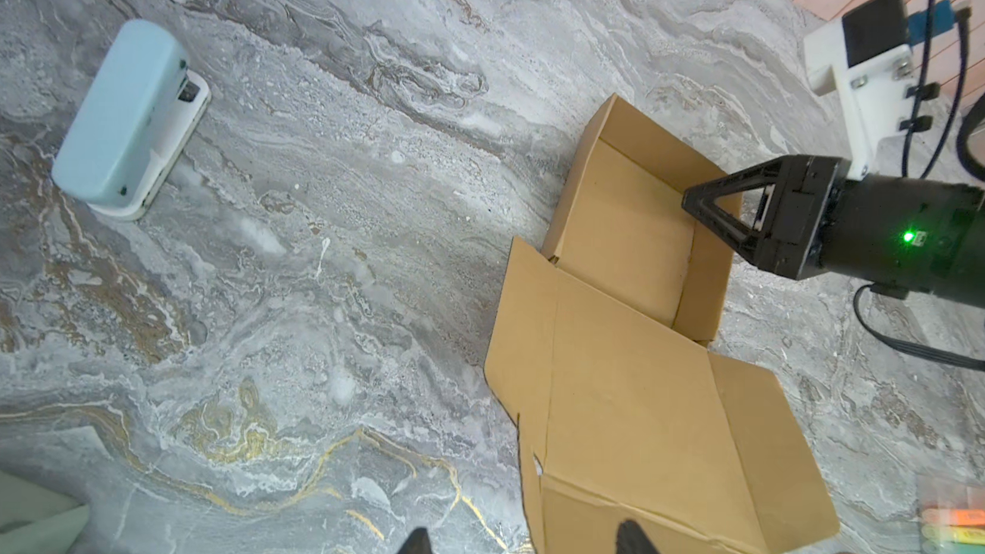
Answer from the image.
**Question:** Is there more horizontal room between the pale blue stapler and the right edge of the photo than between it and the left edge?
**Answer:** yes

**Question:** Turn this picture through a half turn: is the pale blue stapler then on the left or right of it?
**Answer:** right

